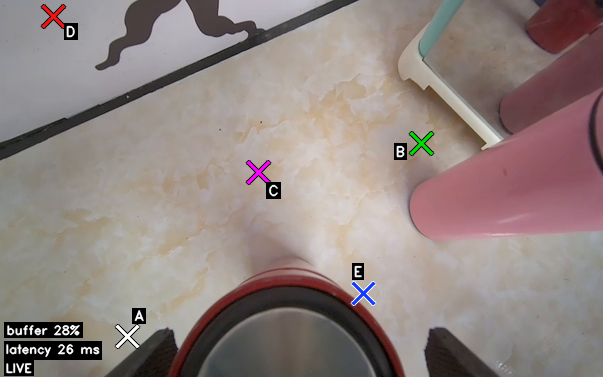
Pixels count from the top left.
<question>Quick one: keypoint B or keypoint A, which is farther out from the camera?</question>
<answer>keypoint B</answer>
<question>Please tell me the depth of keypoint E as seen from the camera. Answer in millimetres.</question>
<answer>282 mm</answer>
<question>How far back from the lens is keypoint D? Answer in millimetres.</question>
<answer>236 mm</answer>
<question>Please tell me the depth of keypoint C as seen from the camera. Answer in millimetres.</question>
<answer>301 mm</answer>
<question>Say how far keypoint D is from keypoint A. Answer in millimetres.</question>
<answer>279 mm</answer>
